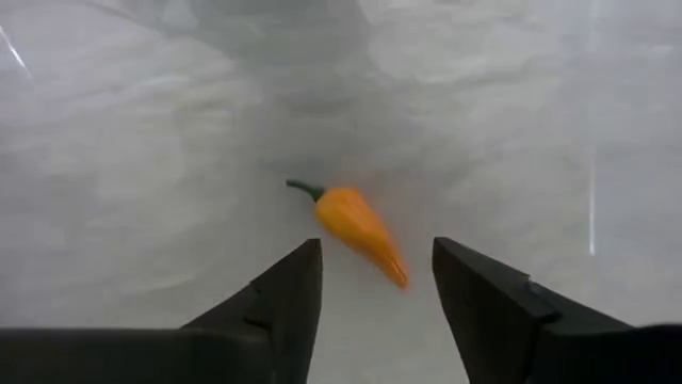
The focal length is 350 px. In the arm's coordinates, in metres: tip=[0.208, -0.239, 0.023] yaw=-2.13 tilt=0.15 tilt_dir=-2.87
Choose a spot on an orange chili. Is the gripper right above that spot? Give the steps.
Orange chili: at (361, 228)
Going straight down, the gripper lands at: (369, 238)
Error right in the picture ≈ -0.003 m
Error up in the picture ≈ 0.004 m
Picture right, in the arm's axes = (cos(yaw), sin(yaw)) = (cos(-2.13), sin(-2.13)) = (-0.531, -0.848)
Picture up, in the arm's axes = (-sin(yaw), cos(yaw)) = (0.848, -0.531)
Move = error right · picture right + error up · picture up = -0.003 · (-0.531, -0.848) + 0.004 · (0.848, -0.531) = (0.005, 0.000) m
Goal = tip + move = (0.208, -0.239) + (0.005, 0.000) = (0.213, -0.239) m
Length of the move = √(0.005² + 0.000²) = 0.005 m
Lined up (within 0.02 m)? 0.005 < 0.02, so yes
